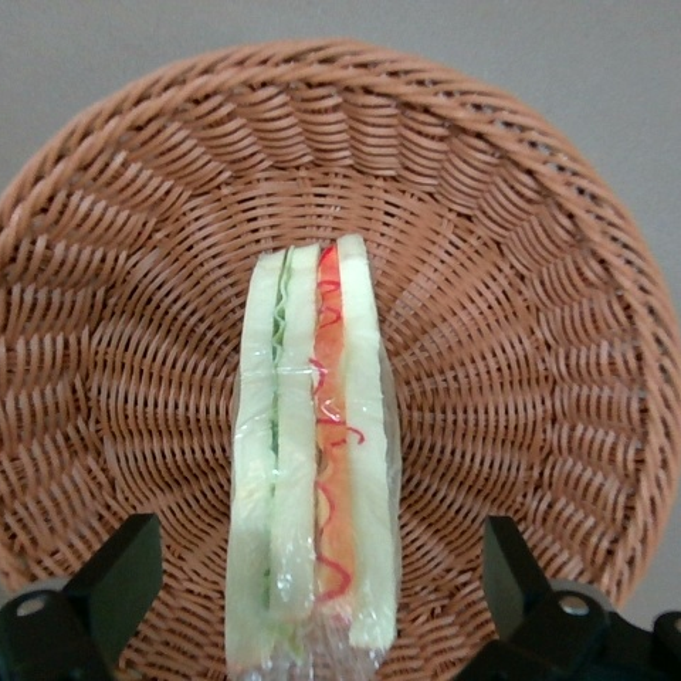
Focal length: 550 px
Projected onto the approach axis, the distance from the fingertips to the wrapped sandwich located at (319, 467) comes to 0.007 m.
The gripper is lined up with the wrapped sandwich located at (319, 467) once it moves 0.002 m left and 0.015 m up.
